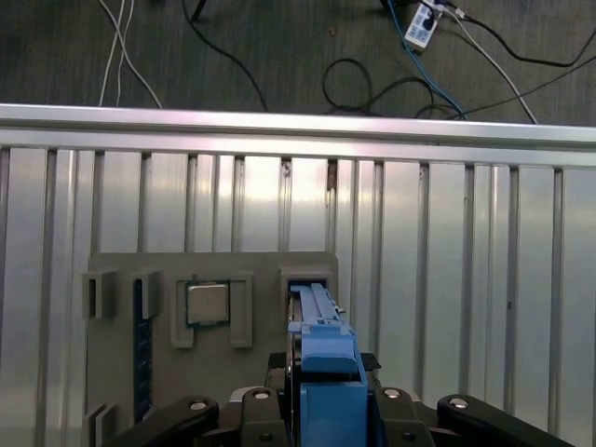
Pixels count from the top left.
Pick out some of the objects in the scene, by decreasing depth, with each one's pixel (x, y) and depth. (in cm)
1. black cable: [365, 108]; 117.0 cm
2. white power strip: [417, 36]; 115.6 cm

